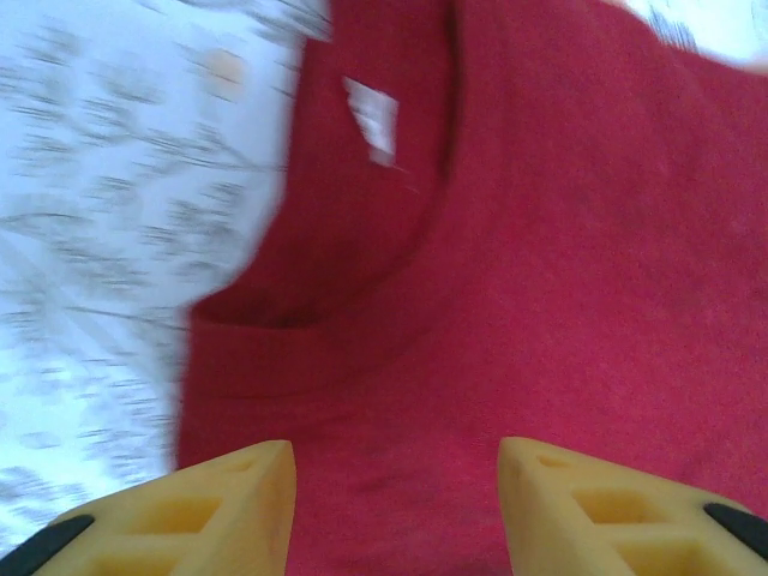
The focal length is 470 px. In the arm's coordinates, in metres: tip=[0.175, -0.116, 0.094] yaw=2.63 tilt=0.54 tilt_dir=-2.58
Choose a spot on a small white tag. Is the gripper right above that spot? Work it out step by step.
Small white tag: at (375, 108)
Going straight down, the gripper lands at: (335, 388)
Offset right in the picture: about 0.016 m
Offset up in the picture: about 0.104 m
Picture right, in the arm's axes = (cos(yaw), sin(yaw)) = (cos(2.63), sin(2.63)) = (-0.872, 0.490)
Picture up, in the arm's axes = (-sin(yaw), cos(yaw)) = (-0.490, -0.872)
Move = offset right * picture right + offset up * picture up = 0.016 * (-0.872, 0.490) + 0.104 * (-0.490, -0.872) = (-0.065, -0.083) m
Goal = tip + move = (0.175, -0.116) + (-0.065, -0.083) = (0.110, -0.199) m
Length of the move = sqrt((-0.065)^2 + (-0.083)^2) = 0.105 m
Lined up (within 0.02 m)? 0.105 >= 0.02, so no
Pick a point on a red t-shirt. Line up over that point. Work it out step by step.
Red t-shirt: at (550, 276)
Going straight down, the gripper lands at: (335, 388)
Offset right in the picture: about 0.086 m
Offset up in the picture: about 0.039 m
Picture right, in the arm's axes = (cos(yaw), sin(yaw)) = (cos(2.63), sin(2.63)) = (-0.872, 0.490)
Picture up, in the arm's axes = (-sin(yaw), cos(yaw)) = (-0.490, -0.872)
Move = offset right * picture right + offset up * picture up = 0.086 * (-0.872, 0.490) + 0.039 * (-0.490, -0.872) = (-0.094, 0.008) m
Goal = tip + move = (0.175, -0.116) + (-0.094, 0.008) = (0.081, -0.108) m
Length of the move = sqrt((-0.094)^2 + 0.008^2) = 0.094 m
Lined up before the move (within 0.02 m)? 0.094 >= 0.02, so no
